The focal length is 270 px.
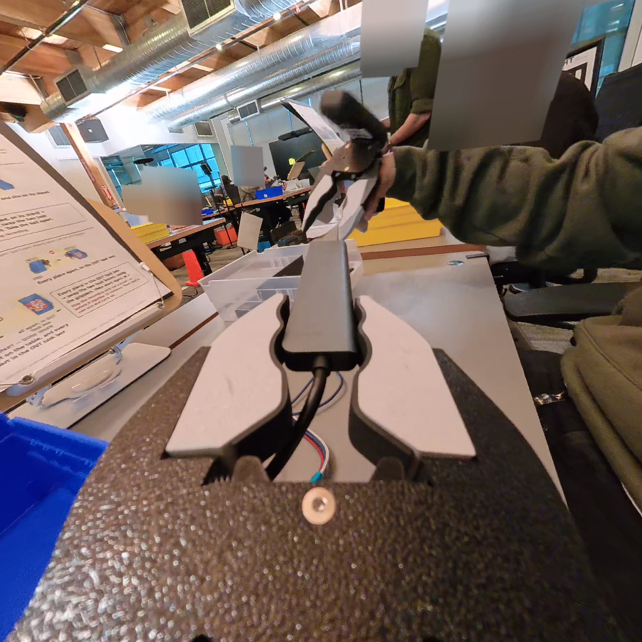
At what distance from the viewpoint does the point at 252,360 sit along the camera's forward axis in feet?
0.284

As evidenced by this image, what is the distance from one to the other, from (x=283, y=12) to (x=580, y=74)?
453.2 cm

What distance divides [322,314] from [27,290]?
458mm

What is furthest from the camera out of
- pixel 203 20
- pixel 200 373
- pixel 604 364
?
pixel 203 20

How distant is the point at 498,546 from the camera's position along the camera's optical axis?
4.4 centimetres

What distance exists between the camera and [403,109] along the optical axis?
1.530 metres

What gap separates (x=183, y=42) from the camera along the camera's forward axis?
3271 millimetres

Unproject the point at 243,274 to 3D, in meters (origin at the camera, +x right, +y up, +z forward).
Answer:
(-0.196, 0.117, 0.680)

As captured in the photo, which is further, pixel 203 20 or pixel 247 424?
pixel 203 20

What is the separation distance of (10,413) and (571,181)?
3.035ft

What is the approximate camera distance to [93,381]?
47.1cm

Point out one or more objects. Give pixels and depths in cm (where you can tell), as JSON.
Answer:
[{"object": "clear plastic tray", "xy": [250, 281]}, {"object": "dark grey USB hub", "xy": [324, 285], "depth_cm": 13.4}, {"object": "tilted stand", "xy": [62, 278], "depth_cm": 38.8}]

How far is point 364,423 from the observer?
6.9cm

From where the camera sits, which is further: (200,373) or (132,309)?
(132,309)

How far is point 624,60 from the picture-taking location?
3249 millimetres

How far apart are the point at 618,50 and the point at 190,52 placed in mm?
5440

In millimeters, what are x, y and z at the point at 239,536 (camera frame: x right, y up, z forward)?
(-14, -36, 45)

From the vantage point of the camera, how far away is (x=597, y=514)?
20.3cm
